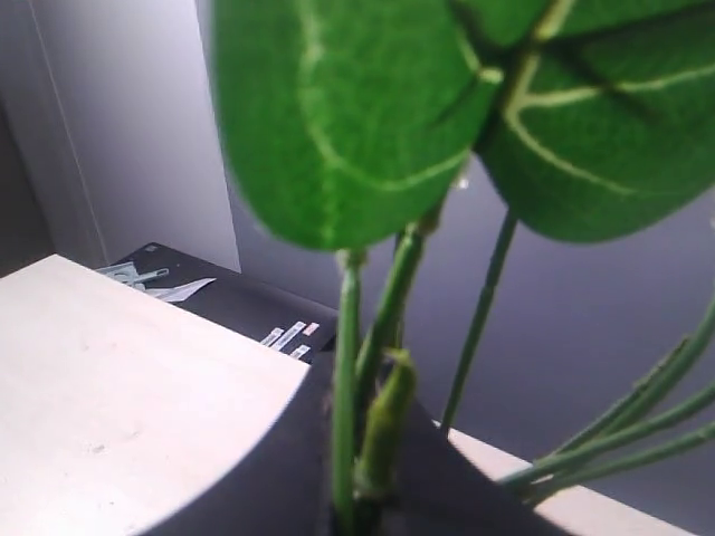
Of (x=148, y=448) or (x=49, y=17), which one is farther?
(x=49, y=17)

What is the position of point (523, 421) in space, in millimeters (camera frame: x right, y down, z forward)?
(277, 291, 917)

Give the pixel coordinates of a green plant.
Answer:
(345, 369)

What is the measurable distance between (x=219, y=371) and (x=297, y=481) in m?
0.592

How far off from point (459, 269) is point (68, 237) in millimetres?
1080

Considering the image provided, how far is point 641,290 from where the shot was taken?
2.308 ft

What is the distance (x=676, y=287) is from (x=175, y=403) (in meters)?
0.599

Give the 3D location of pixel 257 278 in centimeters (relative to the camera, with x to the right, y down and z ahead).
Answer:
(-20.3, 6.8, 113.1)

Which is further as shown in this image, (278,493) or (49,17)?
(49,17)

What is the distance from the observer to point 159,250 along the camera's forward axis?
3.995 ft

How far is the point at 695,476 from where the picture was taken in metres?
0.720

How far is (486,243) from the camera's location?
79.9 centimetres

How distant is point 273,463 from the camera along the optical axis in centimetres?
7.5

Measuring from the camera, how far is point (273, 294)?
1.065 meters

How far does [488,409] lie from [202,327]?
0.522 meters

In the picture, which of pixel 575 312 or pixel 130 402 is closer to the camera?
pixel 130 402

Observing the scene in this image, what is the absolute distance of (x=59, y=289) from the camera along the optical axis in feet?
2.572

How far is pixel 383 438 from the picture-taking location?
82 mm
